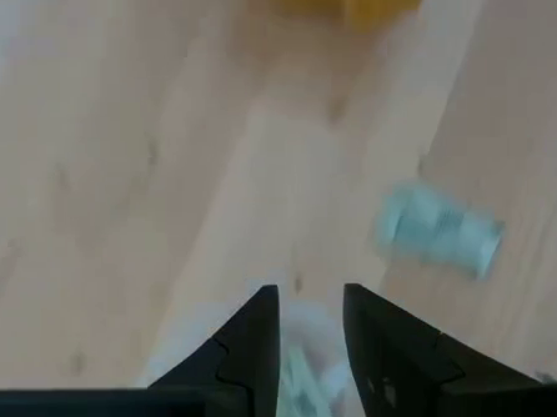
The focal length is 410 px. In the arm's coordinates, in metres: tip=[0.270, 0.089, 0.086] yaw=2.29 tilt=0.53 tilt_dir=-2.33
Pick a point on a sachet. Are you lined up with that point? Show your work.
Sachet: at (304, 385)
Going straight down, the gripper lands at: (301, 298)
Offset right in the picture ~ 0.001 m
Offset up in the picture ~ -0.042 m
Picture right, in the arm's axes = (cos(yaw), sin(yaw)) = (cos(2.29), sin(2.29)) = (-0.659, 0.752)
Picture up, in the arm's axes = (-sin(yaw), cos(yaw)) = (-0.752, -0.659)
Move = offset right * picture right + offset up * picture up = 0.001 * (-0.659, 0.752) + (-0.042) * (-0.752, -0.659) = (0.031, 0.028) m
Target = tip + move = (0.270, 0.089) + (0.031, 0.028) = (0.301, 0.117) m
Length of the move = sqrt(0.031**2 + 0.028**2) = 0.042 m
Lined up (within 0.02 m)? 0.042 >= 0.02, so no
